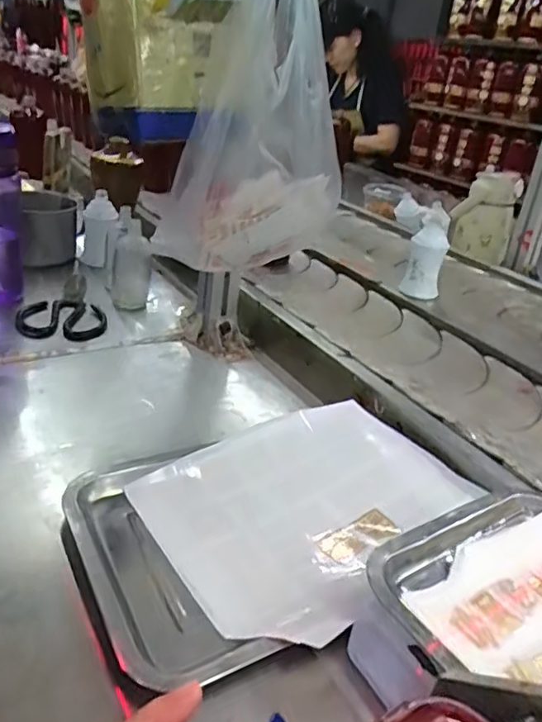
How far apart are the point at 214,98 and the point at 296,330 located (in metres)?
0.30

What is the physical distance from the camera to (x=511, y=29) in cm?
155.0

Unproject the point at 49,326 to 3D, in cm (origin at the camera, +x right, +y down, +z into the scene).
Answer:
(-27.7, -4.3, 71.0)

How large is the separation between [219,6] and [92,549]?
0.49 meters

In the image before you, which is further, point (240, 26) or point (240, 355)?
point (240, 355)

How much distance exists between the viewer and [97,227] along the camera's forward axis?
0.88 metres

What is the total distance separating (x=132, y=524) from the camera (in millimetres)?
466

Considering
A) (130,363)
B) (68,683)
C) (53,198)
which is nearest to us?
(68,683)

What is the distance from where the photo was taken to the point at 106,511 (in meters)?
0.47

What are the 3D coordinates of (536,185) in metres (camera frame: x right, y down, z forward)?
(0.482, -0.320, 1.035)

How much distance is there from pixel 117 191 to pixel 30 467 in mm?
676

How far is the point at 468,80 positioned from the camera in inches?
65.83

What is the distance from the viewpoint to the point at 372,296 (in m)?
0.88

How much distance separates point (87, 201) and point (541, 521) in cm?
73.5

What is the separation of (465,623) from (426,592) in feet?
0.09

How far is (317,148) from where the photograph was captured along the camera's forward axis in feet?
1.89

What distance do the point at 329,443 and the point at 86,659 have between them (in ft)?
0.97

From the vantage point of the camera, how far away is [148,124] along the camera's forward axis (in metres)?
0.55

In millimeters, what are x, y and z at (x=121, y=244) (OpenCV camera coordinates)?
(-207, -162, 787)

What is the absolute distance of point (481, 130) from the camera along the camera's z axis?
1.65m

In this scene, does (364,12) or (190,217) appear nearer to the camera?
(190,217)

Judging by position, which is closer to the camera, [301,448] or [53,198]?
[301,448]

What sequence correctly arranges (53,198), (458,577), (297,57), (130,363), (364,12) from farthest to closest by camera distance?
(364,12)
(53,198)
(130,363)
(297,57)
(458,577)
